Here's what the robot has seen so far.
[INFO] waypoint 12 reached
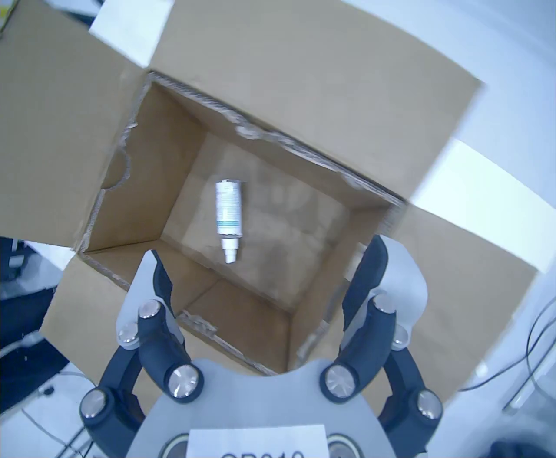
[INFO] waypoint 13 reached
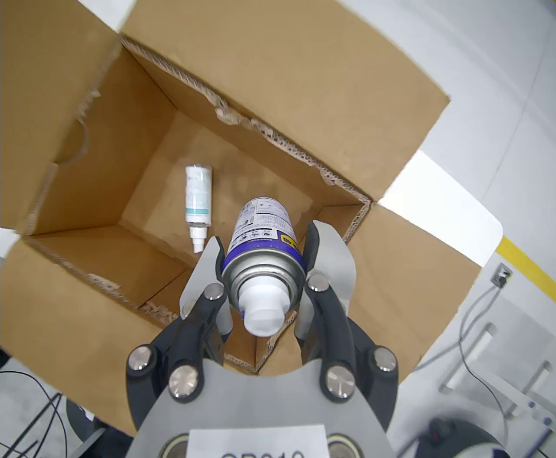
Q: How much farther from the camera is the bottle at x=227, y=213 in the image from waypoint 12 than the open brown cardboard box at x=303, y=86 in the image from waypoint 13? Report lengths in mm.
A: 141
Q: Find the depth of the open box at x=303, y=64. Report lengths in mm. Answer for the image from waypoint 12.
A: 187
